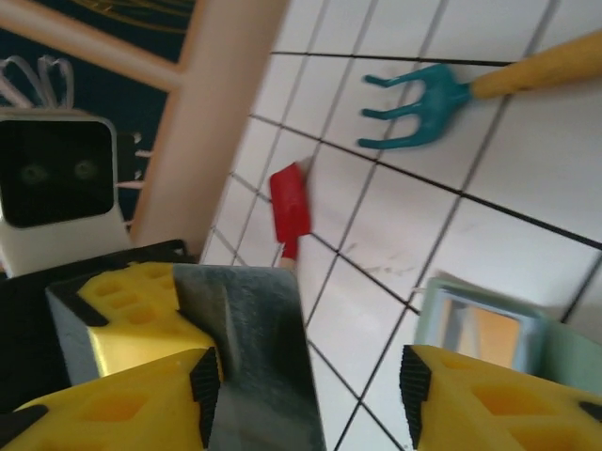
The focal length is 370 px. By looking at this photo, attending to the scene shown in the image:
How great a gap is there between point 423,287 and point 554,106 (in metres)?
0.157

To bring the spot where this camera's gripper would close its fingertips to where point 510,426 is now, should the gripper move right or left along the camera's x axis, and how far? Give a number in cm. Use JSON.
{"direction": "right", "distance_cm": 3.1}

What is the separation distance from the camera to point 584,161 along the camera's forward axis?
0.225 metres

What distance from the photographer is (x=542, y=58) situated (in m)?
0.235

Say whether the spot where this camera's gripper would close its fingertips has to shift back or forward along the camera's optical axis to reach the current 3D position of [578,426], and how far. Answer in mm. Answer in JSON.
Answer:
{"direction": "back", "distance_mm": 37}

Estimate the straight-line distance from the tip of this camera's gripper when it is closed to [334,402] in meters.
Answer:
0.295

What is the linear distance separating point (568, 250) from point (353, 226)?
0.615ft

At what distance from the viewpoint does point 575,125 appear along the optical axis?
0.763 ft

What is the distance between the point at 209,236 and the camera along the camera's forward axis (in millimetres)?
654

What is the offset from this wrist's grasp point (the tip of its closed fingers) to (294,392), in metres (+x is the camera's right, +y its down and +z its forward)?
(-0.004, 0.007, 0.002)

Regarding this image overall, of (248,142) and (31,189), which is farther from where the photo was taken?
(248,142)

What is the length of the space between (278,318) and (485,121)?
26.0cm

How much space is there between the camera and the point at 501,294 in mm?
251

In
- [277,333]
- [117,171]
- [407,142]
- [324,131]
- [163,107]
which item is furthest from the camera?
[163,107]

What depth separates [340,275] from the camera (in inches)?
14.85

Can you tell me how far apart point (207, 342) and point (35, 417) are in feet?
0.167

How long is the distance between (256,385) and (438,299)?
207 mm

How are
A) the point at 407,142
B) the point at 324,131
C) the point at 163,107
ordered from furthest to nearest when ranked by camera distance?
the point at 163,107 → the point at 324,131 → the point at 407,142

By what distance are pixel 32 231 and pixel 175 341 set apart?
0.089 m

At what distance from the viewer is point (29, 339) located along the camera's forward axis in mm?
138

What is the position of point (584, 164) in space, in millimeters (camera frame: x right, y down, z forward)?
(174, -40, 225)

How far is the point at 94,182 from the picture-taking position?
0.159 meters

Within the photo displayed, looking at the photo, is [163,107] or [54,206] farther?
[163,107]

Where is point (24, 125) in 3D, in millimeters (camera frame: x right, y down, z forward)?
(-102, -38, 136)

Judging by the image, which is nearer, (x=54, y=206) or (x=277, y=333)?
(x=277, y=333)

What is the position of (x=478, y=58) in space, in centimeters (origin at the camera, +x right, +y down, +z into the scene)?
(14.2, -13.6, 29.4)

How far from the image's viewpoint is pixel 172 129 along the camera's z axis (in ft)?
2.020
